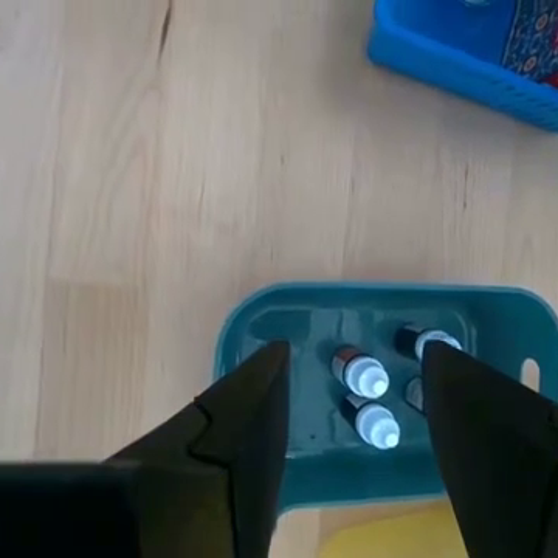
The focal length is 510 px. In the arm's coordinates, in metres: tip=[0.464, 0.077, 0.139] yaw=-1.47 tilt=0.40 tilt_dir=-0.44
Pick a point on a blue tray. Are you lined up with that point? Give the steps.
Blue tray: at (321, 315)
Spot straight below the gripper: (274, 310)
Error right in the image ≈ 0.025 m
Error up in the image ≈ -0.003 m
Image right, in the arm's axes = (cos(yaw), sin(yaw)) = (cos(-1.47), sin(-1.47)) = (0.101, -0.995)
Image up, in the arm's axes = (-sin(yaw), cos(yaw)) = (0.995, 0.101)
Move = error right * image right + error up * image up = 0.025 * (0.101, -0.995) + (-0.003) * (0.995, 0.101) = (0.000, -0.025) m
Goal = tip + move = (0.464, 0.077) + (0.000, -0.025) = (0.464, 0.052) m
Distance to move = sqrt(0.000^2 + (-0.025)^2) = 0.025 m
Lined up (within 0.02 m)? 0.025 >= 0.02, so no
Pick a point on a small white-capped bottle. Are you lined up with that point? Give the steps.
Small white-capped bottle: at (358, 371)
Spot straight below the gripper: (274, 310)
Error right in the image ≈ 0.035 m
Error up in the image ≈ -0.026 m
Image right, in the arm's axes = (cos(yaw), sin(yaw)) = (cos(-1.47), sin(-1.47)) = (0.101, -0.995)
Image up, in the arm's axes = (-sin(yaw), cos(yaw)) = (0.995, 0.101)
Move = error right * image right + error up * image up = 0.035 * (0.101, -0.995) + (-0.026) * (0.995, 0.101) = (-0.022, -0.037) m
Goal = tip + move = (0.464, 0.077) + (-0.022, -0.037) = (0.442, 0.040) m
Distance to move = sqrt((-0.022)^2 + (-0.037)^2) = 0.043 m
Lined up (within 0.02 m)? 0.043 >= 0.02, so no
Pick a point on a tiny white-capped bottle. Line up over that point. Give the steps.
Tiny white-capped bottle: at (411, 334)
Spot straight below the gripper: (274, 310)
Error right in the image ≈ 0.070 m
Error up in the image ≈ -0.012 m
Image right, in the arm's axes = (cos(yaw), sin(yaw)) = (cos(-1.47), sin(-1.47)) = (0.101, -0.995)
Image up, in the arm's axes = (-sin(yaw), cos(yaw)) = (0.995, 0.101)
Move = error right * image right + error up * image up = 0.070 * (0.101, -0.995) + (-0.012) * (0.995, 0.101) = (-0.005, -0.071) m
Goal = tip + move = (0.464, 0.077) + (-0.005, -0.071) = (0.459, 0.006) m
Distance to move = sqrt((-0.005)^2 + (-0.071)^2) = 0.071 m
Lined up already (within 0.02 m)? 0.071 >= 0.02, so no
